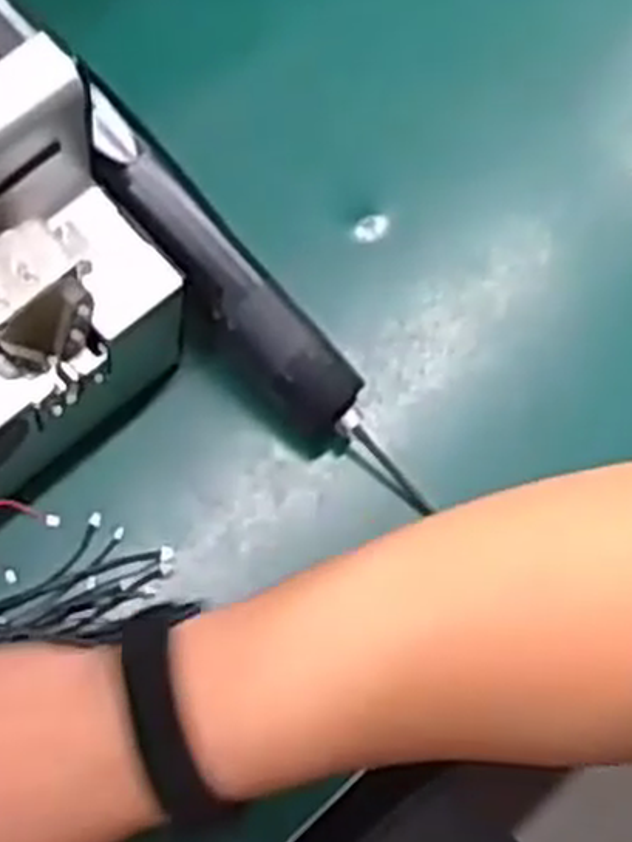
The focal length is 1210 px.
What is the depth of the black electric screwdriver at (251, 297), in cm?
52.1
